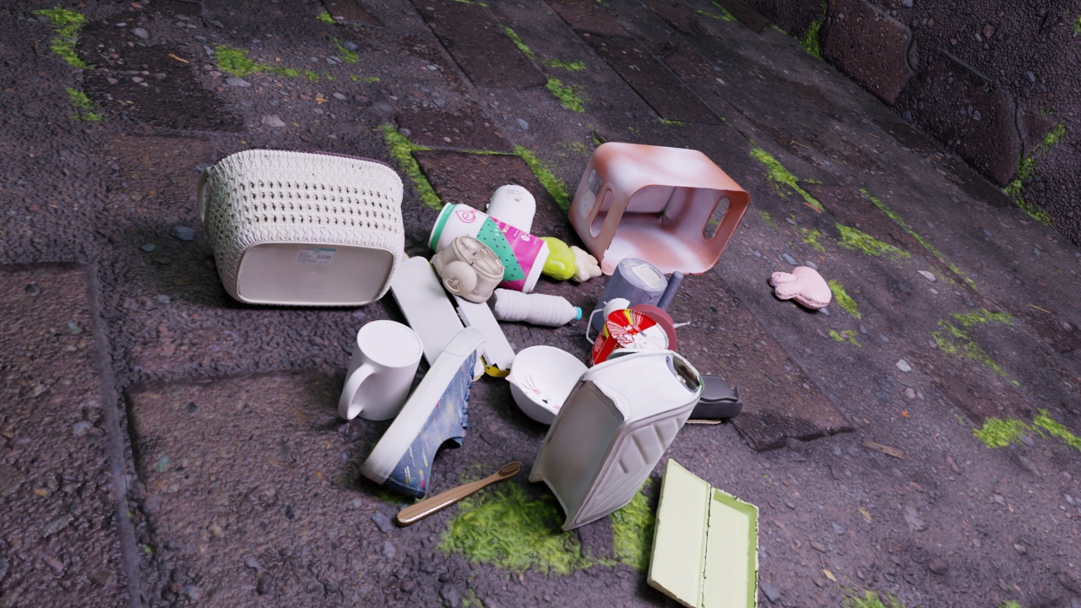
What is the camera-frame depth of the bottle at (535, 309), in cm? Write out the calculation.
Opposite edges: (488, 302), (582, 315)
Actual span across the view ~ 13.6 cm
Span in pixels = sqrt((582 - 488)**2 + (315 - 302)**2) = 95 px
Focal length ~ 770 px
Distance from the camera = focal length * actual span / span in pixels = 770 * 13.6 / 95 = 110.2 cm
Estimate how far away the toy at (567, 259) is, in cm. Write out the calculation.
Opposite edges: (540, 238), (602, 274)
Actual span across the view ~ 11.3 cm
Span in pixels = sqrt((602 - 540)**2 + (274 - 238)**2) = 72 px
Distance from the camera = focal length * actual span / span in pixels = 770 * 11.3 / 72 = 120.8 cm
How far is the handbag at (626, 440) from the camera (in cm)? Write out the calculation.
Opposite edges: (680, 354), (563, 529)
Actual span across the view ~ 23.3 cm
Span in pixels = sqrt((680 - 563)**2 + (529 - 354)**2) = 211 px
Distance from the camera = focal length * actual span / span in pixels = 770 * 23.3 / 211 = 85.0 cm
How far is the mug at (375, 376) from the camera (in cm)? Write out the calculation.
Opposite edges: (395, 321), (368, 420)
Actual span across the view ~ 11.5 cm
Span in pixels = sqrt((395 - 368)**2 + (420 - 321)**2) = 103 px
Distance from the camera = focal length * actual span / span in pixels = 770 * 11.5 / 103 = 86.0 cm
